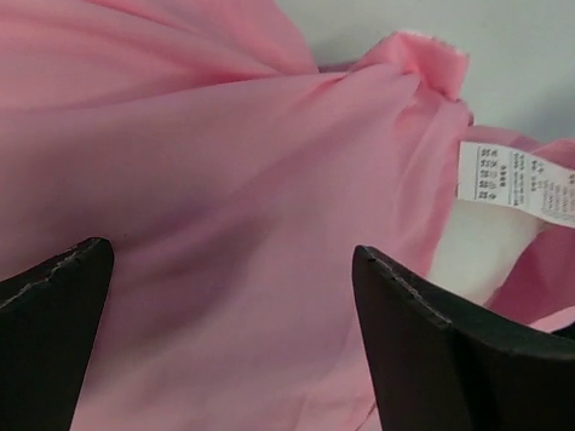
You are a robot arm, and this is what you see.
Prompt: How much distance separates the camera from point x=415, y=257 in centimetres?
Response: about 21.8 cm

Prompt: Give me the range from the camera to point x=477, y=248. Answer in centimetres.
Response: about 23.5 cm

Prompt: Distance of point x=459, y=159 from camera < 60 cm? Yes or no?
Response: yes

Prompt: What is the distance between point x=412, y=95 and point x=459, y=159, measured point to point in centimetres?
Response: about 3.7 cm

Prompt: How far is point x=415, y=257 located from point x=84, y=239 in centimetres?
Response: about 14.1 cm

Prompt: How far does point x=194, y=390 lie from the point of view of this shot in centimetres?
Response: about 16.8 cm

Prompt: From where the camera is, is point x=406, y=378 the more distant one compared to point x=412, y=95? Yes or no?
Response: no

